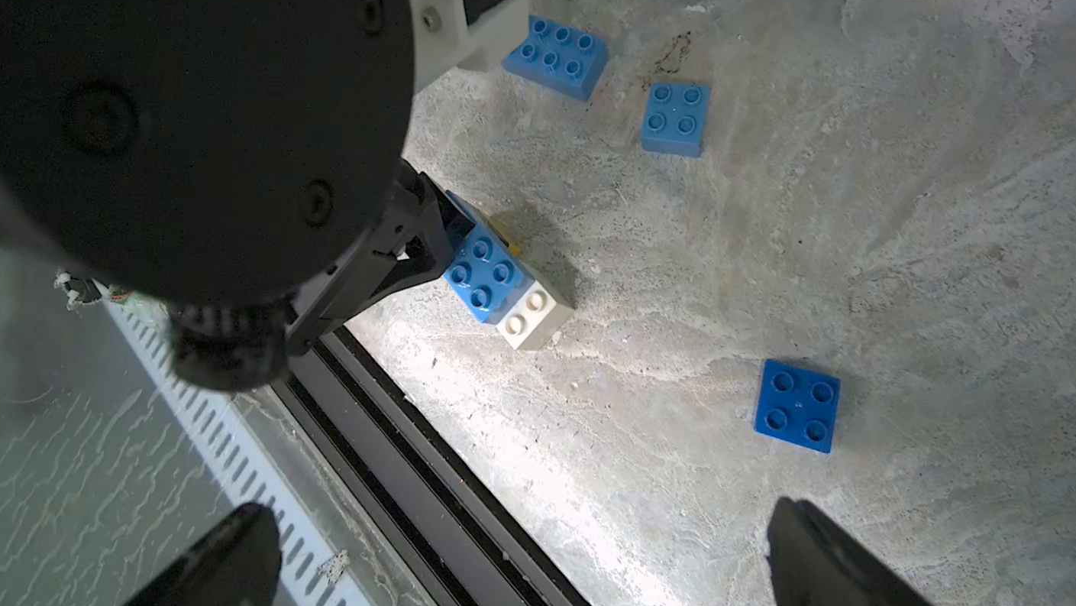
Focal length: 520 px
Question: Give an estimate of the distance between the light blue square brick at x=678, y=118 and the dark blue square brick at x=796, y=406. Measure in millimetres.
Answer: roughly 142 mm

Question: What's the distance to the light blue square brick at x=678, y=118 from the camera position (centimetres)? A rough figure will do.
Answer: Approximately 27 cm.

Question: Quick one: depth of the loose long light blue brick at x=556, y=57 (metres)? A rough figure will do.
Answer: Depth: 0.30 m.

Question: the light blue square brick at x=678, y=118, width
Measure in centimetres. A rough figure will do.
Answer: Around 3 cm across.

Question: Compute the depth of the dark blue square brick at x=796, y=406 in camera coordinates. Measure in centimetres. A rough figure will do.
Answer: Roughly 24 cm.

